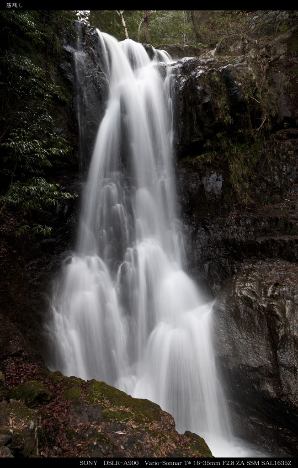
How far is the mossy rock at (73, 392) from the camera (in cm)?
420.3
